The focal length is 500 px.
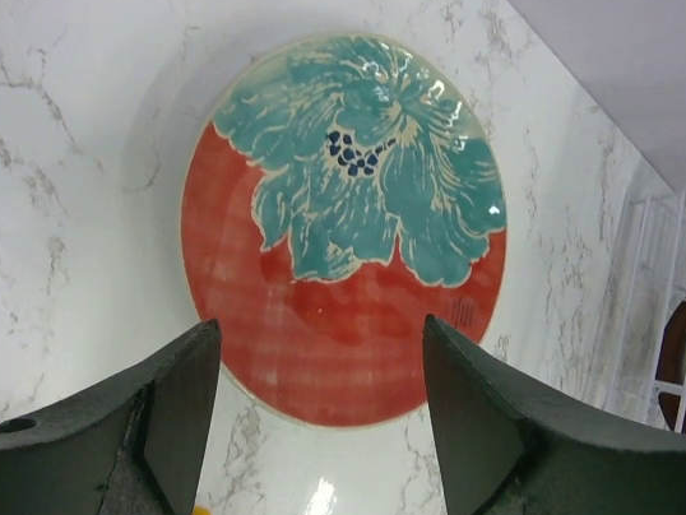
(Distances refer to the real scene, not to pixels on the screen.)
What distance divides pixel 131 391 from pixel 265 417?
19.7 centimetres

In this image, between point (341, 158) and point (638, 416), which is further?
point (638, 416)

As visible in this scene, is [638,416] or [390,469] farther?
[638,416]

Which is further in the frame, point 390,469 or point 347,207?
point 390,469

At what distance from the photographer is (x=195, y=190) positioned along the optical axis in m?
0.23

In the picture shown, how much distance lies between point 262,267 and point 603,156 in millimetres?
340

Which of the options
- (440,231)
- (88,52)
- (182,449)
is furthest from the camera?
(440,231)

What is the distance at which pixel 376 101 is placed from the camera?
290mm

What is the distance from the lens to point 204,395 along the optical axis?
0.417ft

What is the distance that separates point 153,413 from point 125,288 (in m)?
0.16

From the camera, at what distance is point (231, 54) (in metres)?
0.26

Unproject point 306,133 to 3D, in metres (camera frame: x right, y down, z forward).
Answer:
(-0.020, -0.066, 0.269)

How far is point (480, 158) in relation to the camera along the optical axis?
1.063 ft

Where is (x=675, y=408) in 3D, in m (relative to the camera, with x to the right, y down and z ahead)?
(0.301, 0.137, 0.457)

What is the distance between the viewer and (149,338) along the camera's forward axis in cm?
24.0

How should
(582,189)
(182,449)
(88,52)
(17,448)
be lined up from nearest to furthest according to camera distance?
(17,448) < (182,449) < (88,52) < (582,189)

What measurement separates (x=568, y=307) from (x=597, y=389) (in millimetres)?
89

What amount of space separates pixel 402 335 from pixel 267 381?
0.09 meters

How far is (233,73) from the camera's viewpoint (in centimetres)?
26.1

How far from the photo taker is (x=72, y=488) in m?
0.06

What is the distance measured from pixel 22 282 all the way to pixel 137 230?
0.176 ft

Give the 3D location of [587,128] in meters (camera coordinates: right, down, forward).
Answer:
(0.206, -0.109, 0.429)

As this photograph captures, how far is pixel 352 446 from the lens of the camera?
0.31m
